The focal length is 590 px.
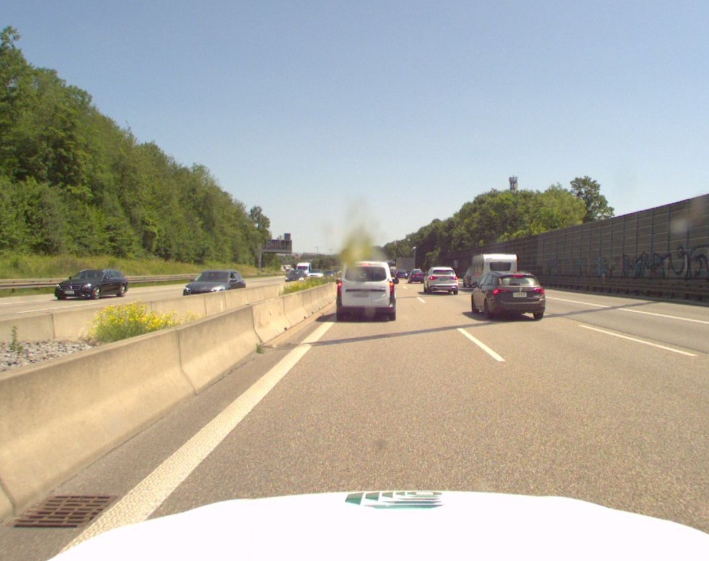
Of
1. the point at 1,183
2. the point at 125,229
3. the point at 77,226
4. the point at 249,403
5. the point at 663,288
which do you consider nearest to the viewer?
the point at 249,403

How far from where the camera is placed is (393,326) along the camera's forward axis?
1623 cm

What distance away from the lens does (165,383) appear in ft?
22.1

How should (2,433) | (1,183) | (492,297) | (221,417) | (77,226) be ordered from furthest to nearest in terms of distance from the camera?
(77,226) > (1,183) > (492,297) > (221,417) > (2,433)

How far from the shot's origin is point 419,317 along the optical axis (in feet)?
61.8

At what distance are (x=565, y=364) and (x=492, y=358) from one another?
4.22 ft

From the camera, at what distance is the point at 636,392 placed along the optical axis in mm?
7108

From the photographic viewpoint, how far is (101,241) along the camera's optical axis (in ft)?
204

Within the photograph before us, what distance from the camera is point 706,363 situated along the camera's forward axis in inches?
361

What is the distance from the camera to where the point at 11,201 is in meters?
49.1

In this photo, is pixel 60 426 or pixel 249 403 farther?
pixel 249 403

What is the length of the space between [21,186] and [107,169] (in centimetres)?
1696

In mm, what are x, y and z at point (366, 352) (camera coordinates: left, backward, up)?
(-260, -11082, -1304)

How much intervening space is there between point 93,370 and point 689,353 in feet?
31.3

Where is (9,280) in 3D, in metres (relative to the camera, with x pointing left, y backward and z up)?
(19.25, -34.54, 0.01)

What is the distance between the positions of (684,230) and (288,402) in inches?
1132

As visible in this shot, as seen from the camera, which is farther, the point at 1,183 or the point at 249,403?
the point at 1,183

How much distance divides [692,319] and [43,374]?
58.0 feet

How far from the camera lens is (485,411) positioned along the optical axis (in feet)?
20.6

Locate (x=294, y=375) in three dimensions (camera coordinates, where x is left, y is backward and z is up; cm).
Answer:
(83, -864, -134)

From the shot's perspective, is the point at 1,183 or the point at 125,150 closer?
the point at 1,183

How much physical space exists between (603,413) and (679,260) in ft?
91.3

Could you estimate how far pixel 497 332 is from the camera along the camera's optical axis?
46.2ft
